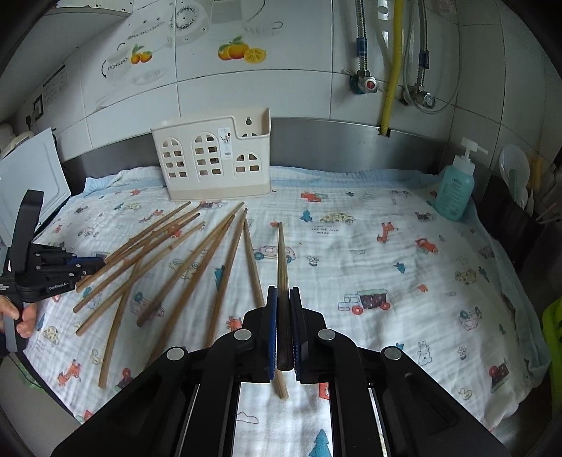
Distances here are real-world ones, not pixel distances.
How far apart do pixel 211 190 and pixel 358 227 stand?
0.795 feet

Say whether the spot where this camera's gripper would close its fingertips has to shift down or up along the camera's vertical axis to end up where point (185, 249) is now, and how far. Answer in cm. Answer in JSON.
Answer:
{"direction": "up", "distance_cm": 2.3}

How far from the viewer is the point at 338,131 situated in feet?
1.29

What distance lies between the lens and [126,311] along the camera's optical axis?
0.609ft

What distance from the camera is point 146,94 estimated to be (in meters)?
0.35

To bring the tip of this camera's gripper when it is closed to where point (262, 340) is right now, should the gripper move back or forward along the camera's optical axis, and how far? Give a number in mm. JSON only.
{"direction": "back", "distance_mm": 54}

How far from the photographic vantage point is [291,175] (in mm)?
424

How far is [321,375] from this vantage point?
62 mm

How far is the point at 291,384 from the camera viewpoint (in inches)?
5.68

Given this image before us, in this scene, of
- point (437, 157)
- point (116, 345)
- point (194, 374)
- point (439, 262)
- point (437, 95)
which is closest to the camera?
point (194, 374)

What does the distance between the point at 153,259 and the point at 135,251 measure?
45 millimetres

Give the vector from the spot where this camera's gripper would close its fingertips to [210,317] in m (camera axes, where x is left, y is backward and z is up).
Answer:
(0.068, -0.061, -0.039)

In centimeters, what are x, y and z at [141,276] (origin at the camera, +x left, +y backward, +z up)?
(17.2, -22.5, -4.6)

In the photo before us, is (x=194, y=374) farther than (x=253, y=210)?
No

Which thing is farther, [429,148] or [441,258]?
[429,148]

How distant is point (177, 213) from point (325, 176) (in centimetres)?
29.3

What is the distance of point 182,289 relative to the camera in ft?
0.70

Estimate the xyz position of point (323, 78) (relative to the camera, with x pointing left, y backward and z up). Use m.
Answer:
(-0.087, -0.343, 0.324)

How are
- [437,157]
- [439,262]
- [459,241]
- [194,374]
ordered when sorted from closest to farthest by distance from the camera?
[194,374] → [439,262] → [459,241] → [437,157]

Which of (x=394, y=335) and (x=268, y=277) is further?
(x=268, y=277)

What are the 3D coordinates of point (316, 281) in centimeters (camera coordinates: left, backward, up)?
(-3.8, -22.7, -4.5)

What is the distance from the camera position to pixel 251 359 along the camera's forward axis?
0.07m

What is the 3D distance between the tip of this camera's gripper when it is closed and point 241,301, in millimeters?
91

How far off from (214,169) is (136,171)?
0.27m

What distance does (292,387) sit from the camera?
0.14 meters

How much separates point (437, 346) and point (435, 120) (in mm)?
494

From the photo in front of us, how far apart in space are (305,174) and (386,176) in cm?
18.6
